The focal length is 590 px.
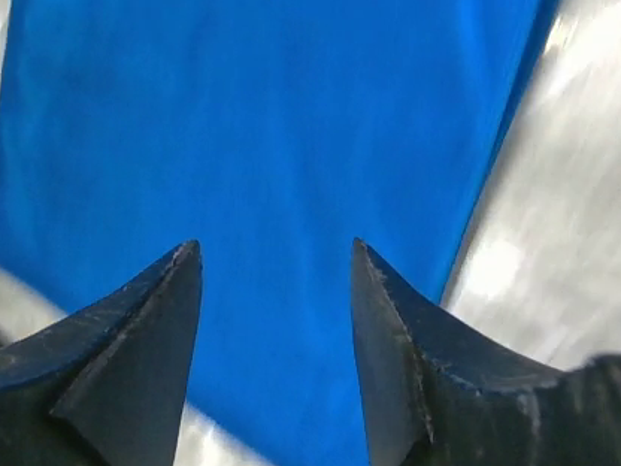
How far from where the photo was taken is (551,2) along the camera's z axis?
20.4 centimetres

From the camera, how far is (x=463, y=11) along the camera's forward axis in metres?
0.216

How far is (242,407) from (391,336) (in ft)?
0.771

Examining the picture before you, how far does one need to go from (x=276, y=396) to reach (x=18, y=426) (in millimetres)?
247

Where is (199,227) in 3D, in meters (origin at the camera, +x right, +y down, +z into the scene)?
(-0.058, -0.003, 0.303)

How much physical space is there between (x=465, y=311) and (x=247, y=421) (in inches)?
5.23

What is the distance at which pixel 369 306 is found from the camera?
112 mm

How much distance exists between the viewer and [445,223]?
0.772 ft

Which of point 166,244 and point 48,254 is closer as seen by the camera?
point 166,244

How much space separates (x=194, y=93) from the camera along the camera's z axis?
28.9cm

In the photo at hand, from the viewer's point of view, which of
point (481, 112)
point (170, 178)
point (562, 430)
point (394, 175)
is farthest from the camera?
point (170, 178)

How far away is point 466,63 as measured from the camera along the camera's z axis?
0.220 m

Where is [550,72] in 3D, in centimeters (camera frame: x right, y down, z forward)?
(8.7, -5.8, 21.0)

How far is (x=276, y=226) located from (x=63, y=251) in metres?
0.166

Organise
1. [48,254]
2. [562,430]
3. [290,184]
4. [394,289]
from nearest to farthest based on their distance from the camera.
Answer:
1. [562,430]
2. [394,289]
3. [290,184]
4. [48,254]

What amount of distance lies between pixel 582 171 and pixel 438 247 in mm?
61

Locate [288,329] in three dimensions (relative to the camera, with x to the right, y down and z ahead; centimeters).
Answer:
(-1.1, 4.5, 28.4)

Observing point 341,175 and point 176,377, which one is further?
point 341,175

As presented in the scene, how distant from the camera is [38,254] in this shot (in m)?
0.382

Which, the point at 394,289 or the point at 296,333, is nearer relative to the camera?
the point at 394,289

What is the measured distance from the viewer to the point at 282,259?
0.279 metres

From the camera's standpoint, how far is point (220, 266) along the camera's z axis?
0.985 feet

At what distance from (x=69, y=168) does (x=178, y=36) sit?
0.386ft
